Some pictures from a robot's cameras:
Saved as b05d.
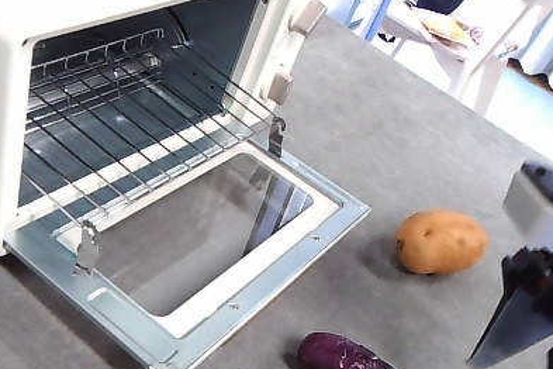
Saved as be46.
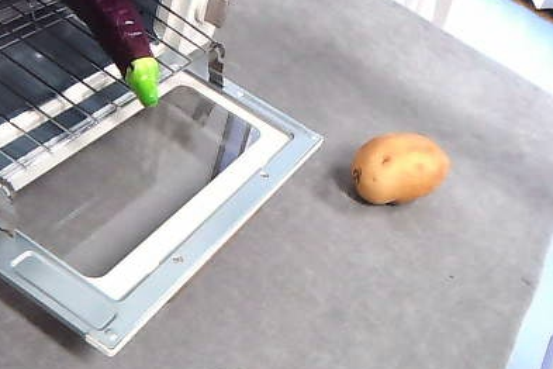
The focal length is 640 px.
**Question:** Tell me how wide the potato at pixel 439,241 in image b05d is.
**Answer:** Around 6.3 cm across.

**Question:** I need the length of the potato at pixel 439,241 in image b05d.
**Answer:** It's about 8.8 cm long.

